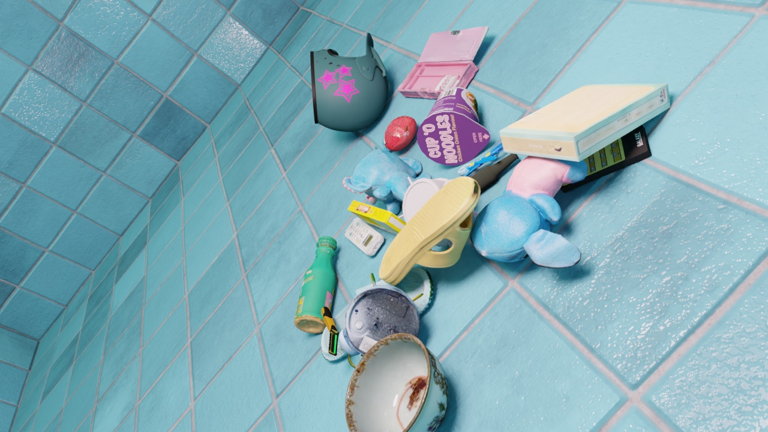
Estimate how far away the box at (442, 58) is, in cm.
128.2
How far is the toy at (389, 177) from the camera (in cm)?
110.9
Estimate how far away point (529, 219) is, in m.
0.745
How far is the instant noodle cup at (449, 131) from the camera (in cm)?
106.3
